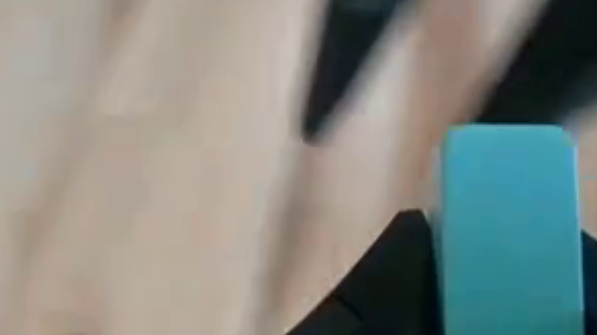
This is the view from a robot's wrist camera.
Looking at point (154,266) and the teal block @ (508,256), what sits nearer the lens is the teal block @ (508,256).
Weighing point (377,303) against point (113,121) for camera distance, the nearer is point (377,303).
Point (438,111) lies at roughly 31 cm from the camera.
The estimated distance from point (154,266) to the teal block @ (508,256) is 23 cm.
